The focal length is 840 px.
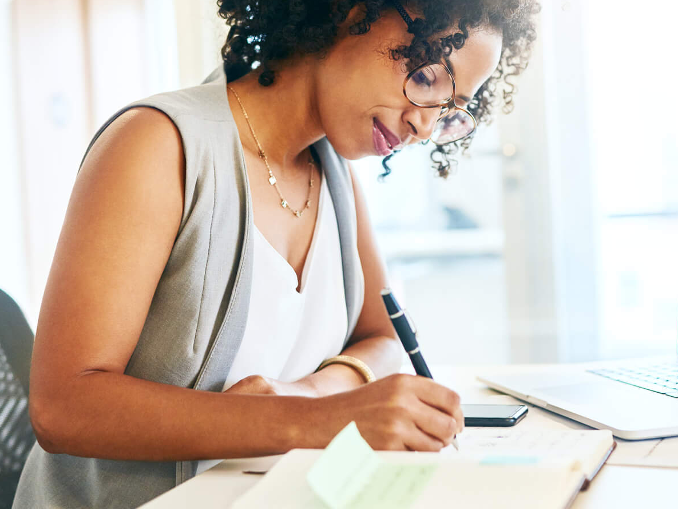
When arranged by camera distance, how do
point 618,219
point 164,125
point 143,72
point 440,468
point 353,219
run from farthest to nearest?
point 143,72 → point 618,219 → point 353,219 → point 164,125 → point 440,468

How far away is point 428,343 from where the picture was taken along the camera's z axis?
2.96 meters

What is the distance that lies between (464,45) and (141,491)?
0.64 m

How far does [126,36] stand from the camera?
4.23 m

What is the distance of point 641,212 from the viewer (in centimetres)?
269

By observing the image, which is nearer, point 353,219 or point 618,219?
point 353,219

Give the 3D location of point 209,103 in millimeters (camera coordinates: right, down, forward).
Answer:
(-157, -183, 1012)

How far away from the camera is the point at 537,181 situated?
2750 millimetres

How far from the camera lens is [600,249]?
8.95 feet

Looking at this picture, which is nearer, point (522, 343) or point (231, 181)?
point (231, 181)

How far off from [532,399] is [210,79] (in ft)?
1.96

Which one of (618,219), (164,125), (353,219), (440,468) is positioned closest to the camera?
(440,468)

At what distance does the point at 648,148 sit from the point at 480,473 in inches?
88.2

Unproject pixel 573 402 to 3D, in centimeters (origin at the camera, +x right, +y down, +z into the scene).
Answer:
(27, 17, 98)

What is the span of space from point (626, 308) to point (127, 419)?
7.30ft

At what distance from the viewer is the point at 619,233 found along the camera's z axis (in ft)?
8.90

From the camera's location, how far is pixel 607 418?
876 millimetres

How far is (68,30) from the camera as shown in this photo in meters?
4.00

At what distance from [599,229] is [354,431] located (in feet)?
7.30

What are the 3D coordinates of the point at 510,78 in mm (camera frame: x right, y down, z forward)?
(505, -517, 2477)

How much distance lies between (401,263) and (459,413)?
2.20m

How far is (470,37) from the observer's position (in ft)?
3.40
